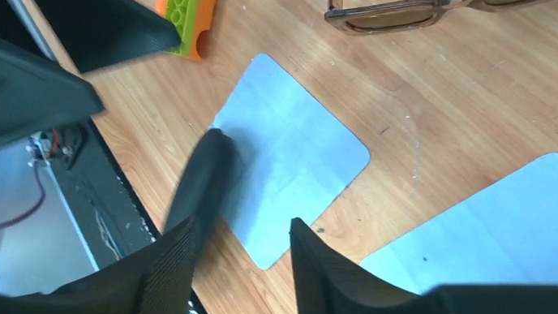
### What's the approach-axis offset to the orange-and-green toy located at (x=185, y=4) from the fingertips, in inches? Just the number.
9.2

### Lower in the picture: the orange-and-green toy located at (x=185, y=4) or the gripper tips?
the gripper tips

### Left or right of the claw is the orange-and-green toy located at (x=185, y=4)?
left

